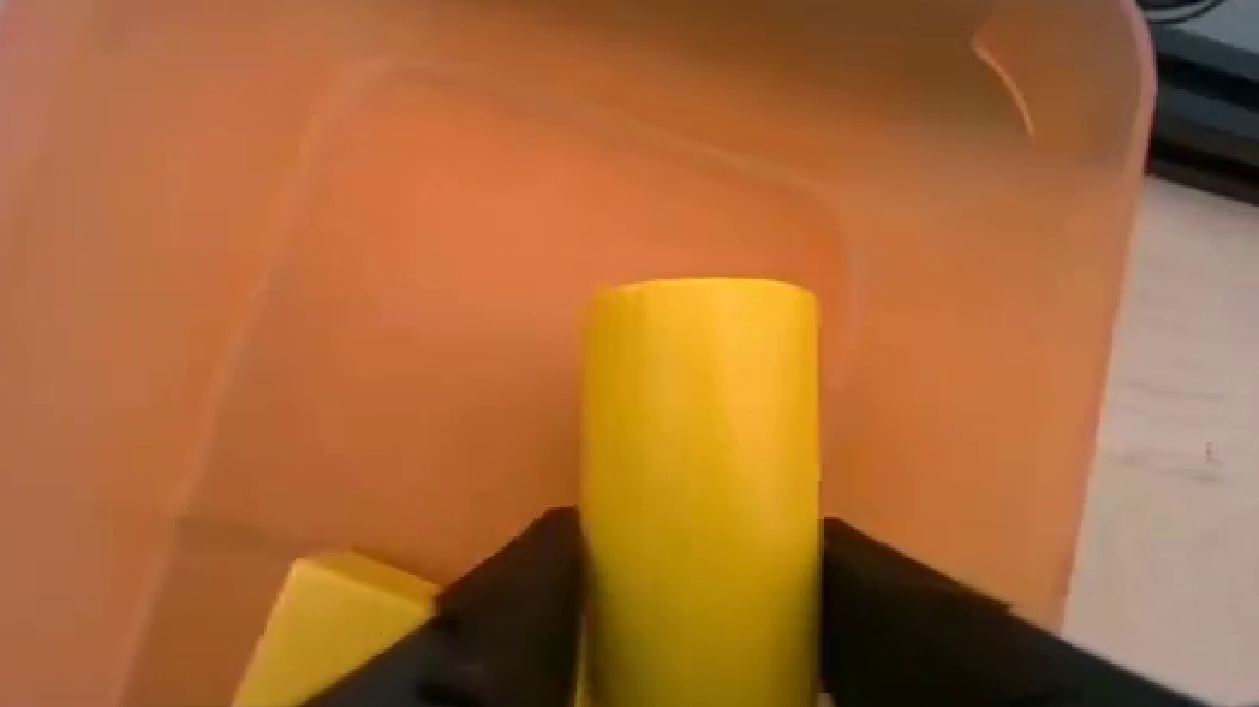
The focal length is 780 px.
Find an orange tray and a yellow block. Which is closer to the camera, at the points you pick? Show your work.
Orange tray: pixel (294, 193), depth ≈ 14.5 cm
Yellow block: pixel (700, 446), depth ≈ 9.0 cm
Depths: 9.0 < 14.5
Closer to the camera: yellow block
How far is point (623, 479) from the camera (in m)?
0.094
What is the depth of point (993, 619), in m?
0.072
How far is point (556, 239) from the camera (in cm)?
15.1
